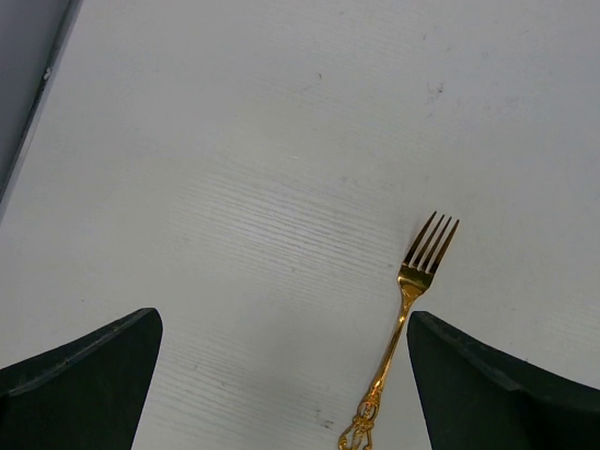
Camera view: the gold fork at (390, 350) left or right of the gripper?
right

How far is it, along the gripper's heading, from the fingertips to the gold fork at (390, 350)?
7.8 cm

